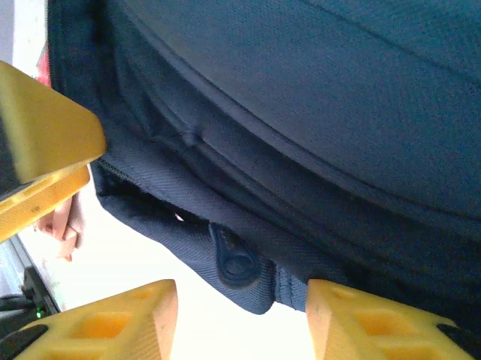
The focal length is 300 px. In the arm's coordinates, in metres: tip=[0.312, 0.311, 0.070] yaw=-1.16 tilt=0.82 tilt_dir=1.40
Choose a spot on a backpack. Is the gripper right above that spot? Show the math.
Backpack: at (267, 178)
Spot straight below the gripper: (260, 286)
Error right in the picture ≈ 0.005 m
Error up in the picture ≈ 0.037 m
Picture right, in the arm's axes = (cos(yaw), sin(yaw)) = (cos(-1.16), sin(-1.16)) = (0.399, -0.917)
Picture up, in the arm's axes = (-sin(yaw), cos(yaw)) = (0.917, 0.399)
Move = error right * picture right + error up * picture up = 0.005 * (0.399, -0.917) + 0.037 * (0.917, 0.399) = (0.036, 0.010) m
New position = tip + move = (0.312, 0.311) + (0.036, 0.010) = (0.348, 0.321) m
Length of the move = sqrt(0.036^2 + 0.010^2) = 0.037 m
Lined up (within 0.02 m)? 0.037 >= 0.02, so no
